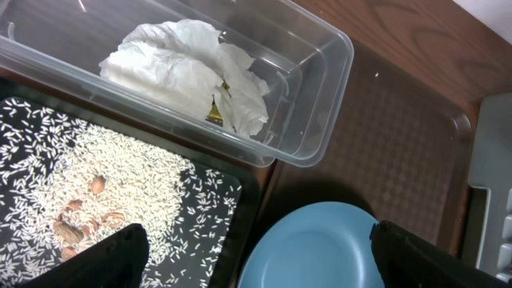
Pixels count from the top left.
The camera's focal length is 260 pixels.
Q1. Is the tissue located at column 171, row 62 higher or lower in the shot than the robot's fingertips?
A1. higher

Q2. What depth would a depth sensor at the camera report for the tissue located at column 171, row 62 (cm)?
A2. around 22.1 centimetres

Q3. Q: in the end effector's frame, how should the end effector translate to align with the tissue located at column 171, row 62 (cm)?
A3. left: 7.3 centimetres / up: 3.8 centimetres

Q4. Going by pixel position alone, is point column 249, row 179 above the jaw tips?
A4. yes

